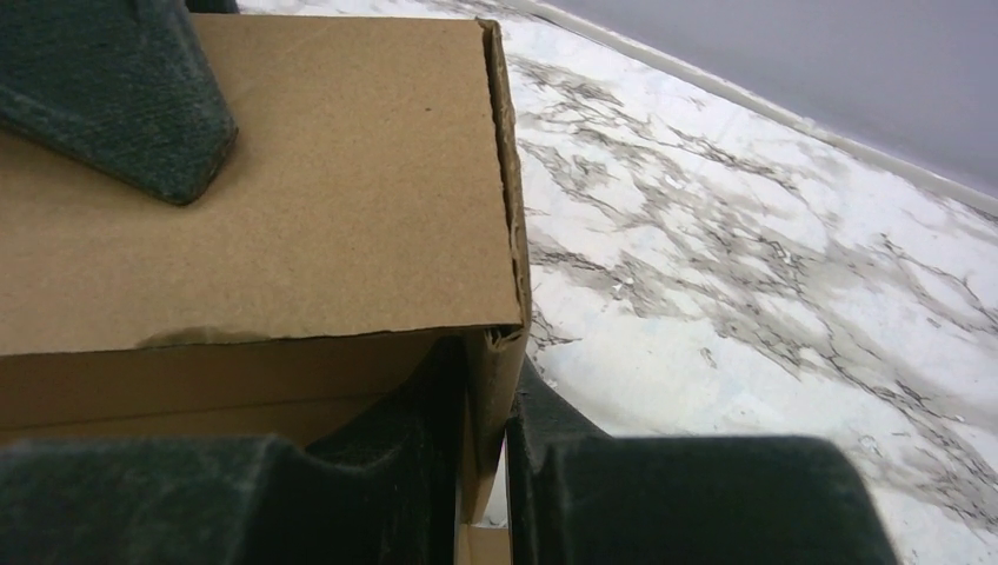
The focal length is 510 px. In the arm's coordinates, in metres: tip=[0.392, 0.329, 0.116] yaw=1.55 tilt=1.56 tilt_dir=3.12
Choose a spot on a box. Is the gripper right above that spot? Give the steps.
Box: pixel (233, 314)
Where the gripper would land: (484, 350)
Offset right in the picture ≈ -0.037 m
Offset up in the picture ≈ -0.041 m, after correcting for the viewing angle (in raw pixels, the point is above the landing spot)
Picture right, in the arm's axes = (cos(yaw), sin(yaw)) = (cos(1.55), sin(1.55)) = (0.021, 1.000)
Picture up, in the arm's axes = (-sin(yaw), cos(yaw)) = (-1.000, 0.021)
Move = offset right × picture right + offset up × picture up = -0.037 × (0.021, 1.000) + (-0.041) × (-1.000, 0.021) = (0.040, -0.038) m
Target = tip + move = (0.392, 0.329) + (0.040, -0.038) = (0.432, 0.291) m
Distance to move = √(0.040² + (-0.038)²) = 0.055 m
Lined up (within 0.02 m)? 0.055 ≥ 0.02, so no
